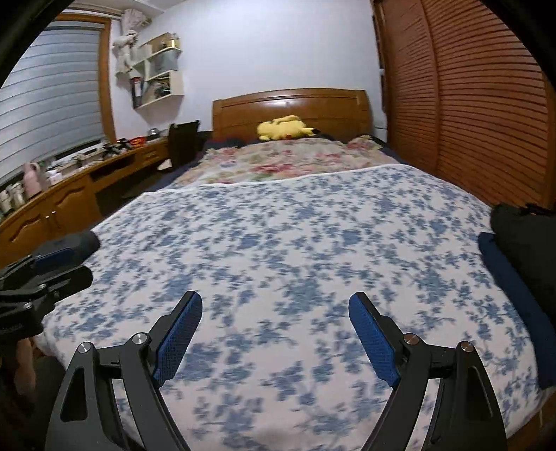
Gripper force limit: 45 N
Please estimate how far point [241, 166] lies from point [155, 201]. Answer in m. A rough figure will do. approx. 0.5 meters
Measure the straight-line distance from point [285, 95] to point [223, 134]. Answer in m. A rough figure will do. approx. 0.7 meters
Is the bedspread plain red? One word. No
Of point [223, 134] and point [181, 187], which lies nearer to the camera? point [181, 187]
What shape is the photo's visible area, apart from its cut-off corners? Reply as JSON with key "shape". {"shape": "rectangular"}
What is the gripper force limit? The gripper force limit is 45 N.
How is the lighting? Bright and fairly even
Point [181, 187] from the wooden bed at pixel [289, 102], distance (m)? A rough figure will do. approx. 1.6 meters
